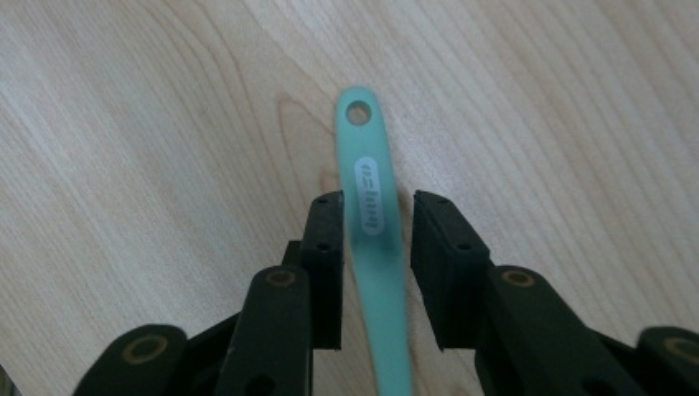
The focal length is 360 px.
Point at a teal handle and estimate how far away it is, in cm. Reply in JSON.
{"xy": [371, 213], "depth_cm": 9.6}
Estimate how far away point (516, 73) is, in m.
0.117
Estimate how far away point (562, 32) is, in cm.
11.6
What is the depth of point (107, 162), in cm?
11.8
